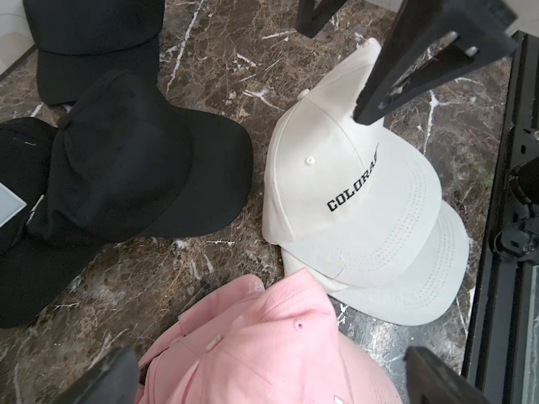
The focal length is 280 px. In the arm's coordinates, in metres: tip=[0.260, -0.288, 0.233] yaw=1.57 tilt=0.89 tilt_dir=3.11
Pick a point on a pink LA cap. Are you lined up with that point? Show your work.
Pink LA cap: pixel (260, 379)
Where the gripper would land if lowered straight down: (263, 346)
Gap right in the image ≈ -0.002 m
Gap up in the image ≈ -0.018 m
Image right, in the arm's axes = (cos(yaw), sin(yaw)) = (cos(1.57), sin(1.57)) = (0.001, 1.000)
Image up, in the arm's axes = (-sin(yaw), cos(yaw)) = (-1.000, 0.001)
Move = gap right · image right + gap up · image up = -0.002 · (0.001, 1.000) + (-0.018) · (-1.000, 0.001) = (0.018, -0.002) m
Target = tip + move = (0.260, -0.288) + (0.018, -0.002) = (0.278, -0.290) m
Length of the move = √(0.018² + (-0.002)²) = 0.018 m
Lined up (within 0.02 m)? 0.018 < 0.02, so yes
